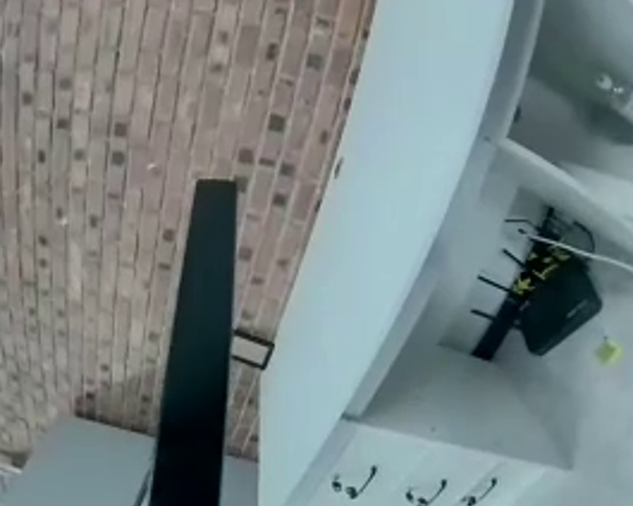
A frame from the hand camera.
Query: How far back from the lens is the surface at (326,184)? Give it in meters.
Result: 1.093 meters
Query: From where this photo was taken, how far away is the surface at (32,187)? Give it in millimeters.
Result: 932 millimeters
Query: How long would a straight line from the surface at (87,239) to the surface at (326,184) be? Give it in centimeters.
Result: 74.0 centimeters
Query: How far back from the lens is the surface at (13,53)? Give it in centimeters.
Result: 82.0 centimeters
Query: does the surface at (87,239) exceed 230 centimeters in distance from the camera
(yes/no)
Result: no
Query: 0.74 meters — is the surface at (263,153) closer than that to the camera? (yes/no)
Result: no
